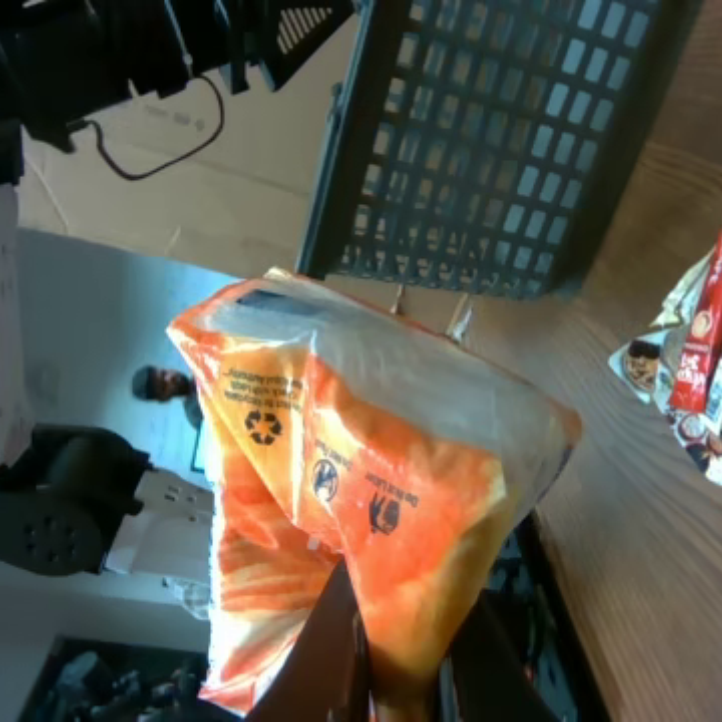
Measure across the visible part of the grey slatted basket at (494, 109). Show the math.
Physical span: about 28.1 cm
Edges: (330, 121), (637, 153)
Apparent span = sqrt((637 - 330)^2 + (153 - 121)^2) = 309 px
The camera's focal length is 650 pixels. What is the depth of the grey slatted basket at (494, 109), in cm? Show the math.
Distance from the camera = focal length * physical span / apparent span = 650 * 28.1 / 309 = 59.1 cm
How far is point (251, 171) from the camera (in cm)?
89.6
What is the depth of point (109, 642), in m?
4.130
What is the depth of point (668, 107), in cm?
56.9
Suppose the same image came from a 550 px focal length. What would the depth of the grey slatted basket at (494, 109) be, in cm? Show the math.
Distance from the camera = focal length * physical span / apparent span = 550 * 28.1 / 309 = 50.0 cm
